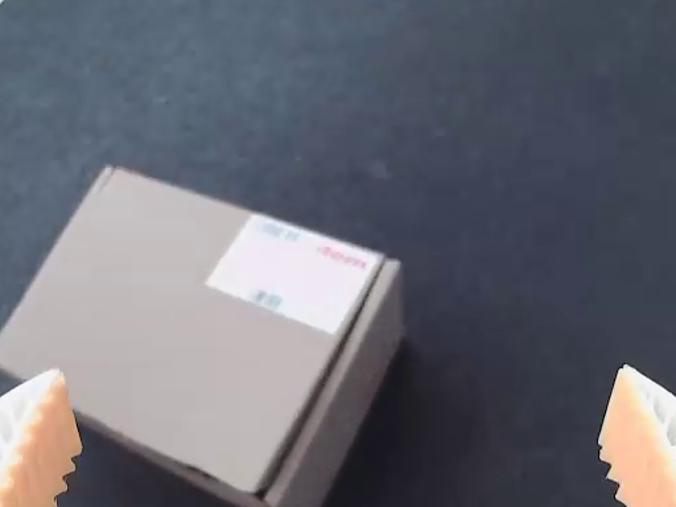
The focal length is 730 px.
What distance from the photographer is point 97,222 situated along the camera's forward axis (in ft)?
1.191

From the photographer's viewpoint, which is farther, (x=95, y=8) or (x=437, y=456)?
(x=95, y=8)

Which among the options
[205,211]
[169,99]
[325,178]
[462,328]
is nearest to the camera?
[205,211]

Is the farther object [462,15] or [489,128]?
[462,15]

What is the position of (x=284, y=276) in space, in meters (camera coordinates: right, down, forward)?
(-0.024, 0.011, 0.333)

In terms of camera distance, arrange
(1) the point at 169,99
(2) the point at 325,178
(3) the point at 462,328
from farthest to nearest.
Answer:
(1) the point at 169,99 → (2) the point at 325,178 → (3) the point at 462,328

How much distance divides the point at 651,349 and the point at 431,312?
0.137 meters

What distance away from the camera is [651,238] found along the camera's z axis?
427 mm

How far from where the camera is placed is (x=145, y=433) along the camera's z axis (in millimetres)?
299

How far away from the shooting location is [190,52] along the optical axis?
55.8 centimetres

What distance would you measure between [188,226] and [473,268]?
0.175 metres

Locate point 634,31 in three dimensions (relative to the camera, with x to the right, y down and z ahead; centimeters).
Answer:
(24.2, -18.4, 52.2)

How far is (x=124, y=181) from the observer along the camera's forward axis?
0.376m

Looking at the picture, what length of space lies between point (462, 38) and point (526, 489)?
337 millimetres

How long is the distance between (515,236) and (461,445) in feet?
0.446

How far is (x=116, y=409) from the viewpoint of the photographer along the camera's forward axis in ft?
1.005

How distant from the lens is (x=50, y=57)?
1.916 ft

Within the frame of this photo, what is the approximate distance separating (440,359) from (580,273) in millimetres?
103

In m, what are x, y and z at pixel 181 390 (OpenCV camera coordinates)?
(-0.068, 0.059, 0.308)

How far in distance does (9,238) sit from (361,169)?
260 mm

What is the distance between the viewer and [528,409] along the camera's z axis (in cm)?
38.4

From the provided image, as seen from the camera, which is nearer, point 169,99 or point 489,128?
point 489,128

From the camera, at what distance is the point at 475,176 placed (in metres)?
0.465
